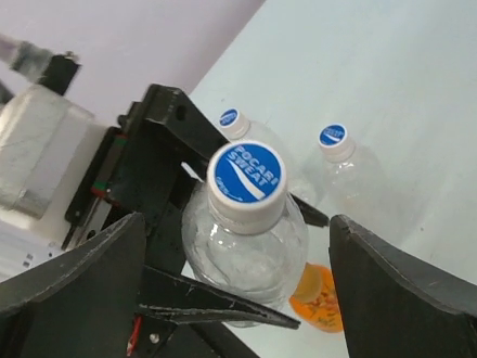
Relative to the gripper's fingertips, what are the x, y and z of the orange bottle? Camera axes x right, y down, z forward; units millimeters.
[81, 112, 295]
